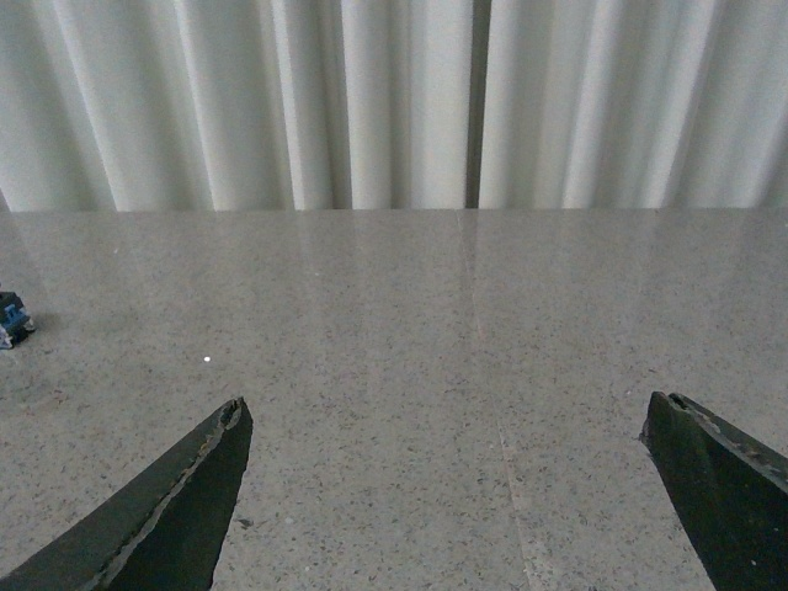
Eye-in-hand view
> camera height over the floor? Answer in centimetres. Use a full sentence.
The lens's height over the floor is 23.1 cm.
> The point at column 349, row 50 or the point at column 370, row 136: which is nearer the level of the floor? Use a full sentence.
Of the point at column 349, row 50 and the point at column 370, row 136, the point at column 370, row 136 is lower.
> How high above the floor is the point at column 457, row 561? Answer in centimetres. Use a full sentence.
Relative to the floor, the height of the point at column 457, row 561 is 0.0 cm.
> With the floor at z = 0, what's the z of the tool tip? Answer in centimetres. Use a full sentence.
To bring its tips level with the floor, the hand must descend 16.1 cm.
